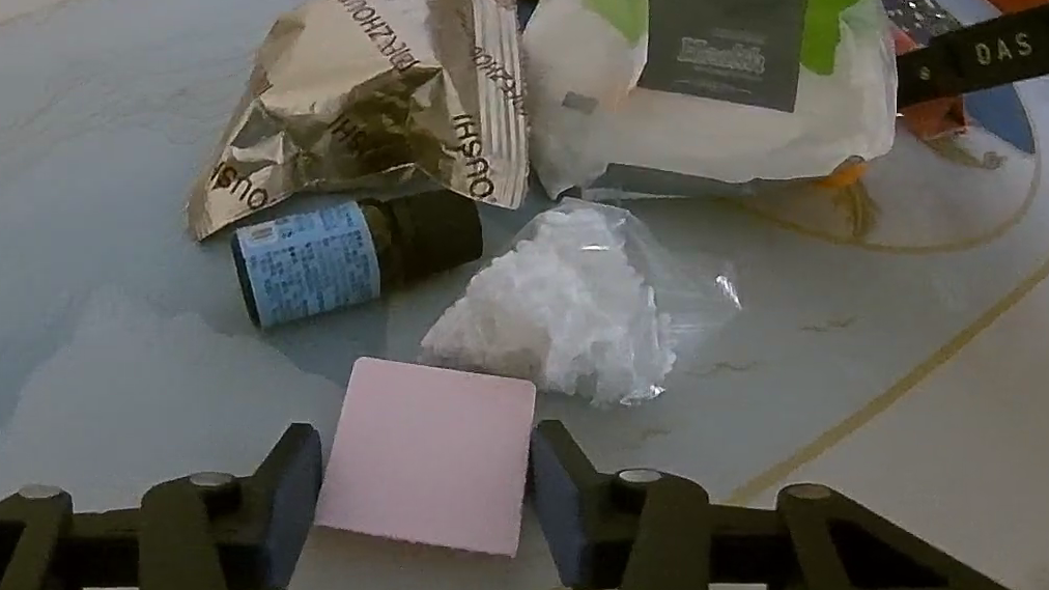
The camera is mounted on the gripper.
Is the small dark bottle less than 1 cm wide from edge to edge?
a: Yes
b: No
Answer: b
I need the image direction: is the foil packet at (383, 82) up or down from the small dark bottle in this shot?
a: down
b: up
Answer: b
